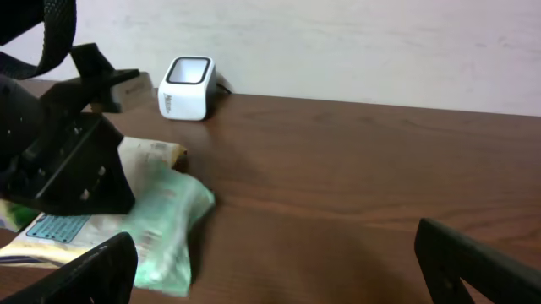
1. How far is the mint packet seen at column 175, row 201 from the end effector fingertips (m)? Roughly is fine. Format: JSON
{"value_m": 0.20}
